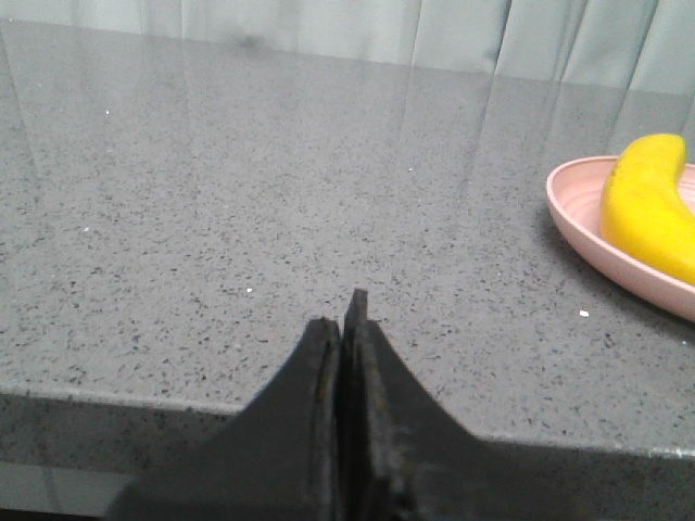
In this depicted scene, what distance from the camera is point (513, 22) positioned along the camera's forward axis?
2.333 feet

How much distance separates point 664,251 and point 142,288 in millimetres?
238

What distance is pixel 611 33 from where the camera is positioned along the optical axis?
721 millimetres

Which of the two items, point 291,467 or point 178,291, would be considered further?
point 178,291

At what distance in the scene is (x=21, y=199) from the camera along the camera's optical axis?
30.1cm

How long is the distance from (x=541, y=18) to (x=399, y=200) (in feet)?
1.630

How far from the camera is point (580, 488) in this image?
19.0cm

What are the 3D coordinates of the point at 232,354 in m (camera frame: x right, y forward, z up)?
(-0.045, 0.208, -0.046)

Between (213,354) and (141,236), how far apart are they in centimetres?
10.2

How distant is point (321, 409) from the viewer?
0.279ft

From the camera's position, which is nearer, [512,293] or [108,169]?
[512,293]

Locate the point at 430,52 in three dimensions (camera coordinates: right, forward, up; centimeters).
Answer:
(11.3, 73.8, 25.4)

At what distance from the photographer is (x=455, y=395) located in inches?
7.88

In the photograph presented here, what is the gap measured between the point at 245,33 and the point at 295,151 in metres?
0.400

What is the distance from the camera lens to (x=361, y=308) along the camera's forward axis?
0.121 metres

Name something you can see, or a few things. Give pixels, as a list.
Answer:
- plate [586, 223]

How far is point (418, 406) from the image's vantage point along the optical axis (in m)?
0.081
